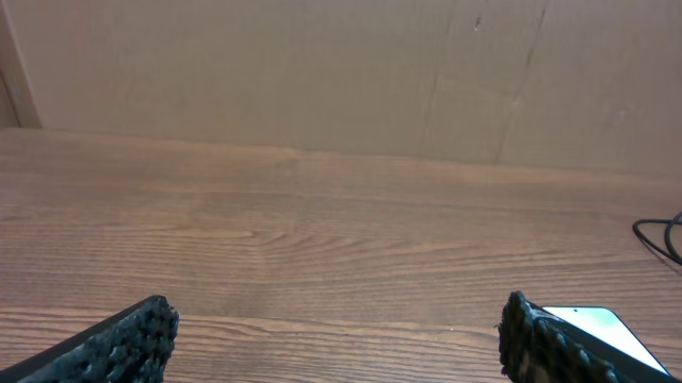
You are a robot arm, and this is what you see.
With respect to the gripper tips, the lateral displacement of the phone is 23.5 cm to the right.
In the gripper frame, the vertical correction needed to align with the phone is 17.1 cm down.
